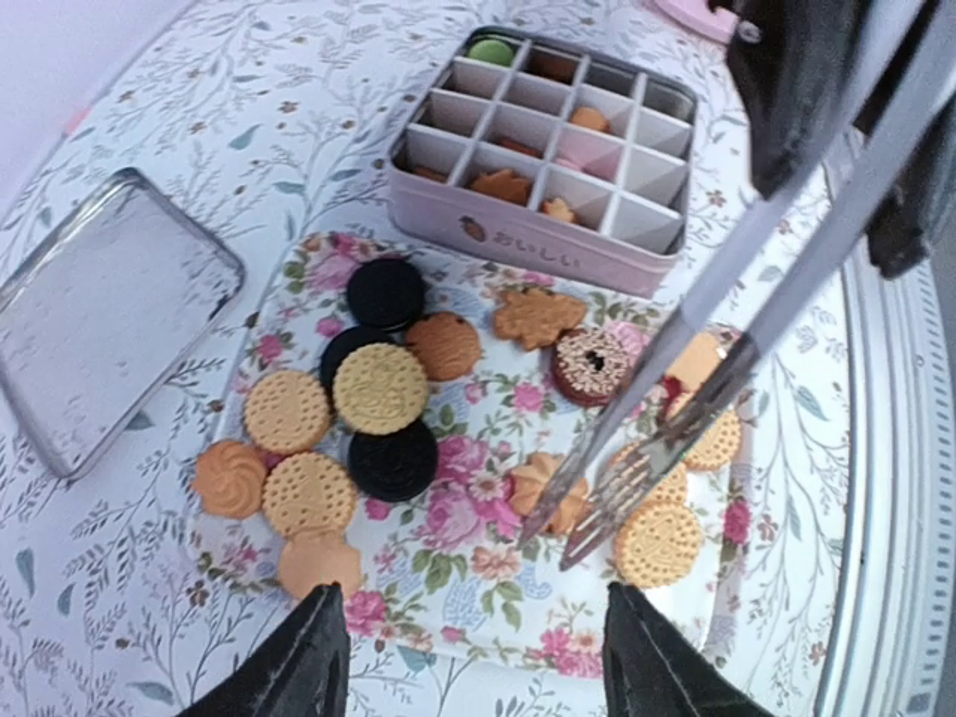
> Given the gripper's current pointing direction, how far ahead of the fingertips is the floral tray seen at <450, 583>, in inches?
4.0
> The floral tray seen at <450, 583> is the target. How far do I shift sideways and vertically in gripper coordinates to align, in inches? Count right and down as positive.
-0.5, 4.7
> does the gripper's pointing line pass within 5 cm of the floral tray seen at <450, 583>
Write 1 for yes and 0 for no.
0
